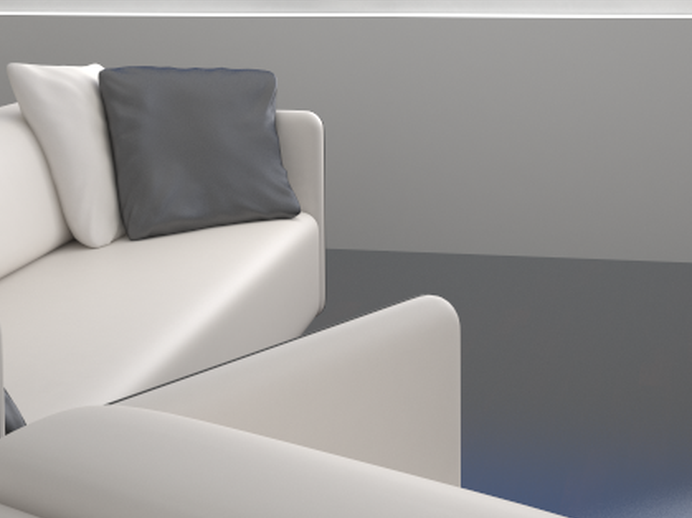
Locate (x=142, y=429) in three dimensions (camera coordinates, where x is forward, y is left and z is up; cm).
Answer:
(138, 19, -15)

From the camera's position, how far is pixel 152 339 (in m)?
2.89

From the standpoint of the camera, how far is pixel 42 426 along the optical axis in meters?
1.41

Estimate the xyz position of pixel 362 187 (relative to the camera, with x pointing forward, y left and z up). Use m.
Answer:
(5.41, -0.06, 0.27)

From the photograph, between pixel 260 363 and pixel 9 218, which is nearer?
pixel 260 363

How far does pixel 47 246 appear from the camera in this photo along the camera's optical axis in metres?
3.68

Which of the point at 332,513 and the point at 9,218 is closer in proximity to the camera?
the point at 332,513

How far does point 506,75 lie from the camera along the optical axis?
17.0 ft

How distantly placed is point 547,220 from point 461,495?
412 cm

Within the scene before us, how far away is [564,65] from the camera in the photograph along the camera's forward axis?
16.9 feet

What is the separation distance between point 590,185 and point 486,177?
0.38 metres

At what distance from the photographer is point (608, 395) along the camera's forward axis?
3751 millimetres

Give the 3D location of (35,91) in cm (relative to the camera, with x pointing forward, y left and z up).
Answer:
(378, 81, 44)

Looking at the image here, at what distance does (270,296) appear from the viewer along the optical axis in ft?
11.9

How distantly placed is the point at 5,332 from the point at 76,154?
92 cm

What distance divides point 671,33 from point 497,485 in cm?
239

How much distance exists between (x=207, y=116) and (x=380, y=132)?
4.65 feet

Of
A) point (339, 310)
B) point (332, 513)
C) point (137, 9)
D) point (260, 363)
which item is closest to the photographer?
point (332, 513)

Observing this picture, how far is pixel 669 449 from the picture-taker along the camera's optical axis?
3364 mm

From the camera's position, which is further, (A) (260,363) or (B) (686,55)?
(B) (686,55)

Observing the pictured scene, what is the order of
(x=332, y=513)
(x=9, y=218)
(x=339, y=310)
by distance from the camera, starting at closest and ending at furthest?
1. (x=332, y=513)
2. (x=9, y=218)
3. (x=339, y=310)

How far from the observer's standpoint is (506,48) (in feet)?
17.0

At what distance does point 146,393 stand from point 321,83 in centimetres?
381
